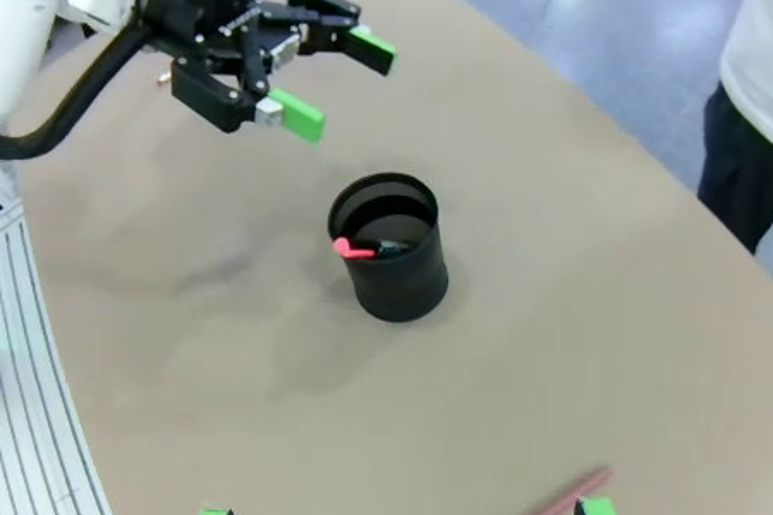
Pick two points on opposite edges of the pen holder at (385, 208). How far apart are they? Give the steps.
Real span ≈ 12.3 cm
Opposite edges: (376, 174), (397, 322)
Span in the image = √((397 - 376)² + (322 - 174)²) = 149 px
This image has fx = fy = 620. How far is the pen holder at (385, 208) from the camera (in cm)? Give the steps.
Depth = focal length × real span / span in the image = 620 × 12.3 / 149 = 51.2 cm
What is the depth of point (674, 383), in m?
0.465
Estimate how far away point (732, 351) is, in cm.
46.7
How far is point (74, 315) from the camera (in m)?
0.582
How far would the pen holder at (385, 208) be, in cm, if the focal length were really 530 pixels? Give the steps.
Depth = focal length × real span / span in the image = 530 × 12.3 / 149 = 43.8 cm
